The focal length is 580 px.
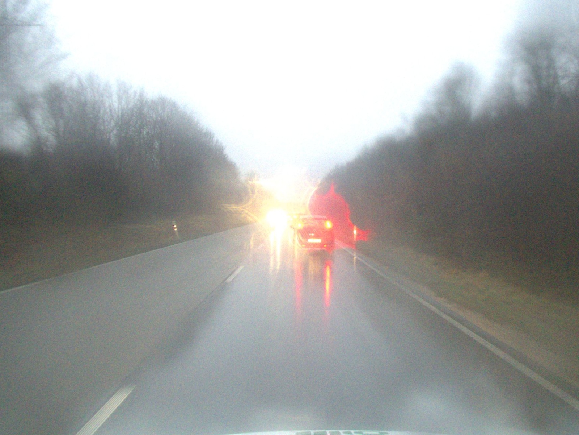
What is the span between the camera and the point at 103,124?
114 ft

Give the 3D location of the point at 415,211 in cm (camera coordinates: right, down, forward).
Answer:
(752, -36, 3445)

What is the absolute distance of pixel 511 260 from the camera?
20773mm

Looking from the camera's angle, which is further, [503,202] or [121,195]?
[121,195]

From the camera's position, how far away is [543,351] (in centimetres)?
688

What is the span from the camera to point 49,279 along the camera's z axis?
13.2m

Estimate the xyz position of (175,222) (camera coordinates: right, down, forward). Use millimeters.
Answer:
(-6001, 223, 30985)

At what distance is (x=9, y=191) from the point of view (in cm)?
2023

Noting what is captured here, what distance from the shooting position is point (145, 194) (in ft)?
132

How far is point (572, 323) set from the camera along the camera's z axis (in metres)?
8.42

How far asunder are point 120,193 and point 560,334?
101 feet

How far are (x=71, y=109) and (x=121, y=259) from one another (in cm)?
2094

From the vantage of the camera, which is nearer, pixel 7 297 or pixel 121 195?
pixel 7 297

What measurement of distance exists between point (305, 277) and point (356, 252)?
30.6ft

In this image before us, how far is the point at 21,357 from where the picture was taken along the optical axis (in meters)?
6.35

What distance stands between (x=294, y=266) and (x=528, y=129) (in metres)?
9.98

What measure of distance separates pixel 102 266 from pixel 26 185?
23.4ft

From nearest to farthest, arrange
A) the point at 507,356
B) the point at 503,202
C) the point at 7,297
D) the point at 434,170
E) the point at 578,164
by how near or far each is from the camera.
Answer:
the point at 507,356 → the point at 7,297 → the point at 578,164 → the point at 503,202 → the point at 434,170

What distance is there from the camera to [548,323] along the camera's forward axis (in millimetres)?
8021

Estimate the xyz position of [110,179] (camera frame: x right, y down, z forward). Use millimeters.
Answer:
(-9690, -1946, 32051)

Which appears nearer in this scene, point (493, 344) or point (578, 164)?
point (493, 344)

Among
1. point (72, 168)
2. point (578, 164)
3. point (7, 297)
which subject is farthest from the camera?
point (72, 168)

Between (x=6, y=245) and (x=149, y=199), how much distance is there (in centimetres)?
2188
